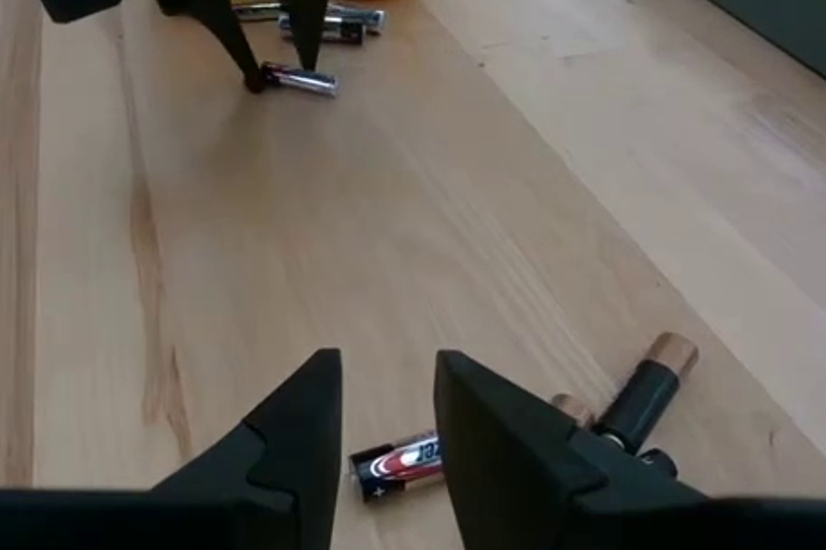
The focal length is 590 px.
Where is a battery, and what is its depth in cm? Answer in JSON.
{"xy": [394, 465], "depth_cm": 16.6}
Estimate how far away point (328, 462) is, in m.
0.077
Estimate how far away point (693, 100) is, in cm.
30.4
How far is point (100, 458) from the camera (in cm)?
17.7
